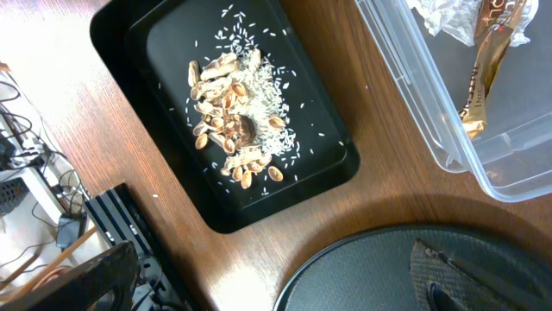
Along the line the hand is pointing, how far ahead of the fingertips does the shallow black tray at (147, 31) lie?
A. 271 mm
B. 1199 mm
C. 129 mm
D. 570 mm
A
Which way is the shallow black tray at (147, 31), left or right of the gripper jaws?
A. right
B. left
B
Which direction, up or down in its own view, must the hand go to point right at the shallow black tray at (147, 31)?
A. down
B. up
B
